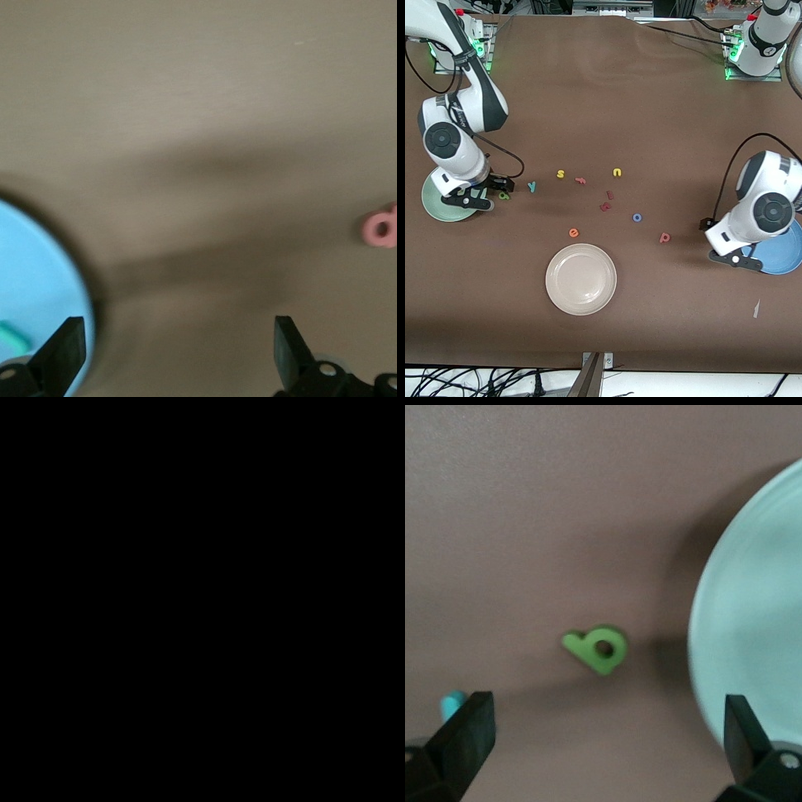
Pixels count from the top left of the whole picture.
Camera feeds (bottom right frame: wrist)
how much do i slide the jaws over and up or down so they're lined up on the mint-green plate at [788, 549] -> 3.6 in to the right / 2.4 in up.
